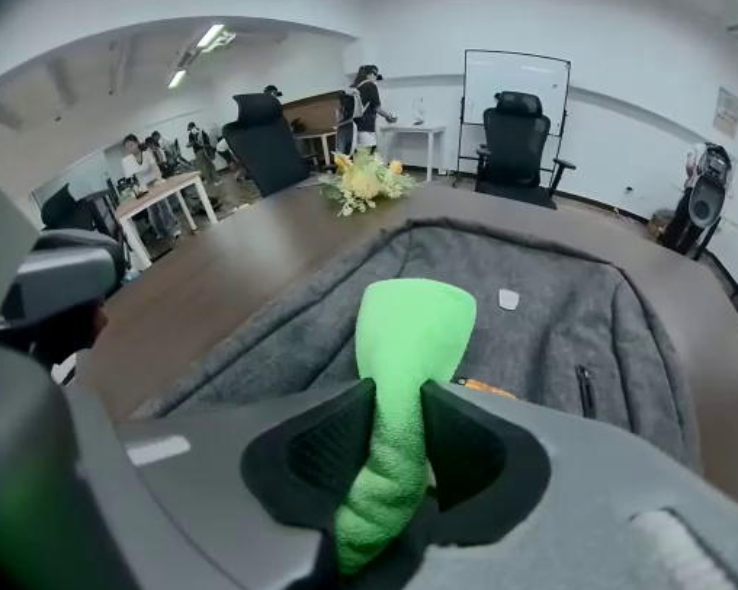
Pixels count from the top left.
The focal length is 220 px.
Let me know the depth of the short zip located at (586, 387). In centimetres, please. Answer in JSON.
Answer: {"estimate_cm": 10}
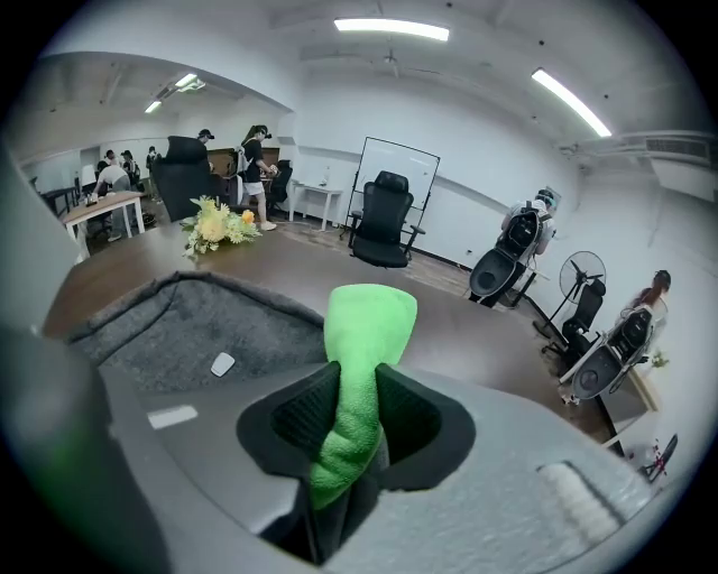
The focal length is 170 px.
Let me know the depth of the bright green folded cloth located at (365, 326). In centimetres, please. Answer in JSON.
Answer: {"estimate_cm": 11}
